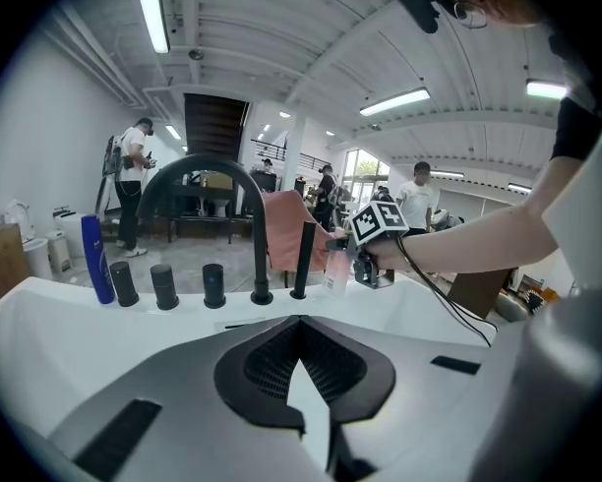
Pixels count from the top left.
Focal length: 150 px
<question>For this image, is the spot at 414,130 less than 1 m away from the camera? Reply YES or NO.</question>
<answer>NO</answer>
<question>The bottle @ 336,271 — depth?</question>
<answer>approx. 0.39 m</answer>
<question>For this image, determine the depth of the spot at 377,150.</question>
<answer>approx. 3.64 m</answer>
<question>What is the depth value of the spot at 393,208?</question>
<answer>approx. 0.25 m</answer>
